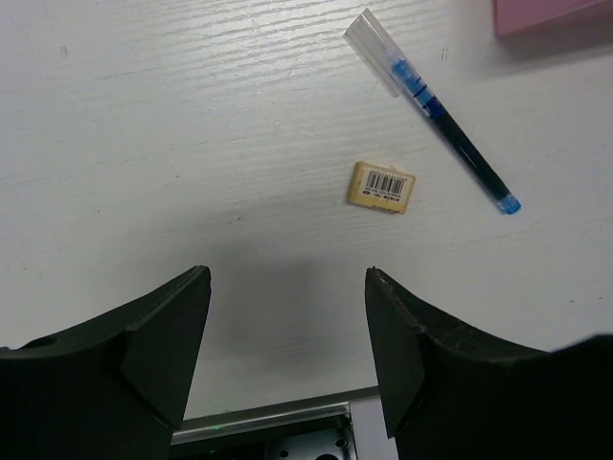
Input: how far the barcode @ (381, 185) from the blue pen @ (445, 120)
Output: Approximately 4.9 cm.
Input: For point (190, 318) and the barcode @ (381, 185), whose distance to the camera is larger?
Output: The more distant is the barcode @ (381, 185).
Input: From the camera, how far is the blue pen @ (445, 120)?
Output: 20.2 cm, roughly.
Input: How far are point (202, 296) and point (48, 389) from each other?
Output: I'd say 8.3 cm.
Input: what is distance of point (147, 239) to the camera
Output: 22.0 cm.
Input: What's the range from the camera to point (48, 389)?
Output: Around 5.7 cm.
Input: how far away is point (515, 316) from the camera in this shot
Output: Close to 24.9 cm.
